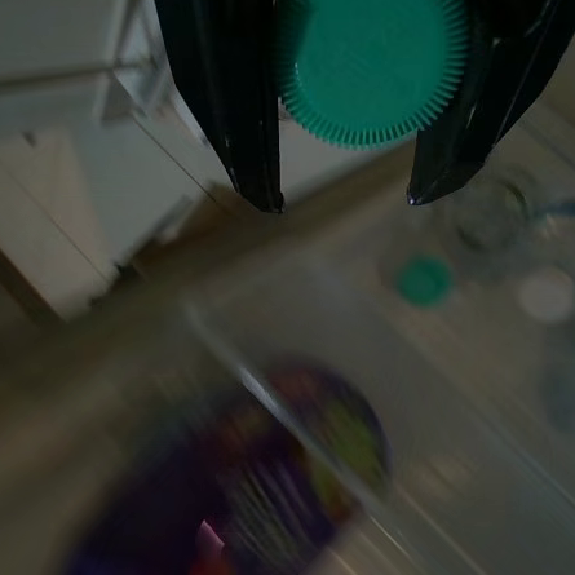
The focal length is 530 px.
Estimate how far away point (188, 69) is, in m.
0.075
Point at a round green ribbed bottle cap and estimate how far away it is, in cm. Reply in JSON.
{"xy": [371, 29], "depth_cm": 7.1}
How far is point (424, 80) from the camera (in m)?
0.074
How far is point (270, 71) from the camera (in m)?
0.075
